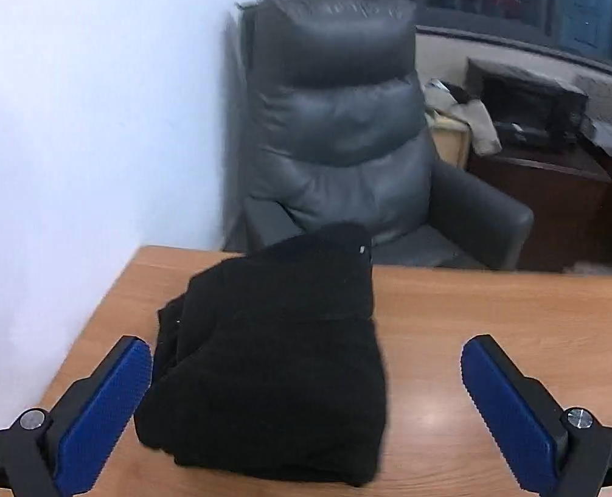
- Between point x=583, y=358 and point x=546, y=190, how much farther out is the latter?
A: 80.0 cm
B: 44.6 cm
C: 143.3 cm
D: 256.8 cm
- A
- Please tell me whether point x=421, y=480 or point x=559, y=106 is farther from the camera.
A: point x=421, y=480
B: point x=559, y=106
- B
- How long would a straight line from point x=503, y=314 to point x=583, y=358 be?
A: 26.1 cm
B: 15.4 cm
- B
